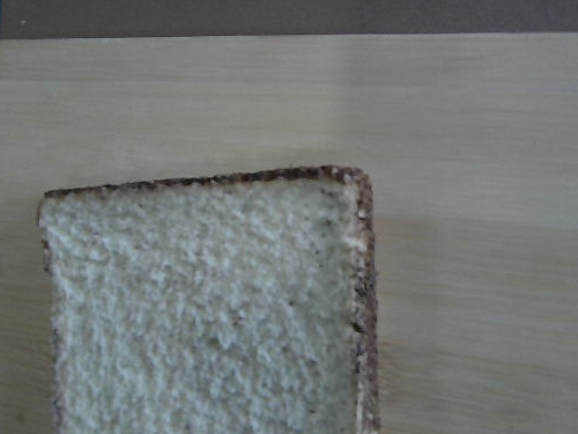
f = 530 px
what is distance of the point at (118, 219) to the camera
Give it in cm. About 15.8 centimeters.
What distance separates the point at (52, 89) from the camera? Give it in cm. About 20.0 centimeters.
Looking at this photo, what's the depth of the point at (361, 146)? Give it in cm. About 16.5 centimeters.
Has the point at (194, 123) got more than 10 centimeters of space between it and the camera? Yep.
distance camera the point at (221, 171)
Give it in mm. About 179 millimeters.
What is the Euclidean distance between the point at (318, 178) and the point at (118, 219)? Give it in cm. About 6.1 centimeters.
